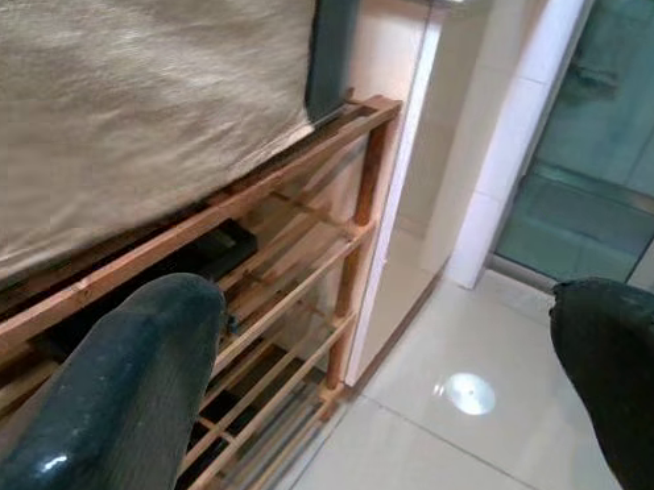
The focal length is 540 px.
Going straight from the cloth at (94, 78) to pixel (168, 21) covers 5.6 centimetres.
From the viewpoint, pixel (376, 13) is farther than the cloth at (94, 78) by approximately 33.4 centimetres.
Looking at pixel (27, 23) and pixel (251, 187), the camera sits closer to pixel (27, 23).
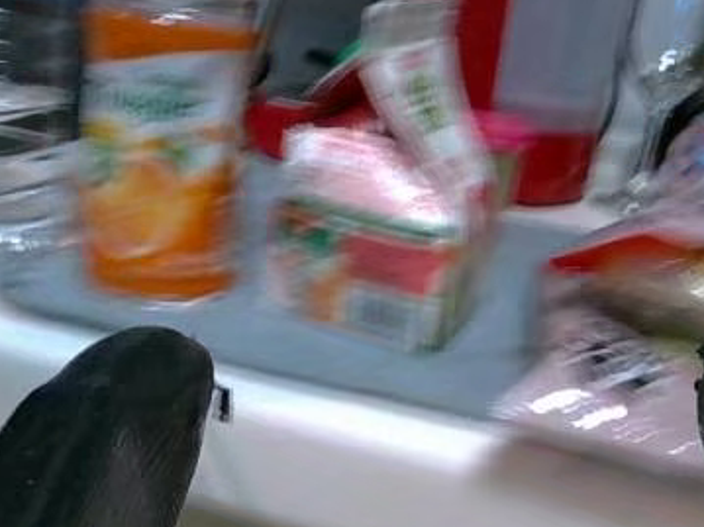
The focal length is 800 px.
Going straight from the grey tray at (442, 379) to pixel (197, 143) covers 11.3 centimetres.
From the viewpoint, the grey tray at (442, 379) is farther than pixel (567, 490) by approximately 5.0 centimetres.
